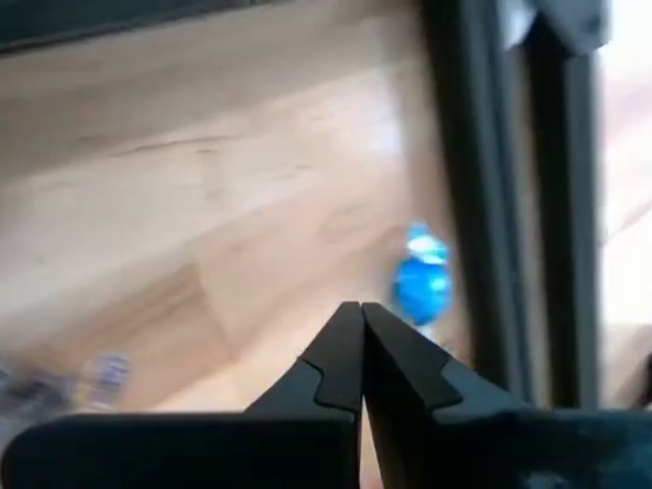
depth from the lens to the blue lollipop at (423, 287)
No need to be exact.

About 6 inches from the camera.

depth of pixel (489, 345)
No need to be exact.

About 8 inches from the camera.

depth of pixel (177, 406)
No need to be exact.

About 5 inches from the camera.

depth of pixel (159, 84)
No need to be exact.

About 4 inches from the camera.

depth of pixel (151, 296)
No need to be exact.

About 5 inches from the camera.

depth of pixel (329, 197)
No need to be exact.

About 6 inches from the camera.

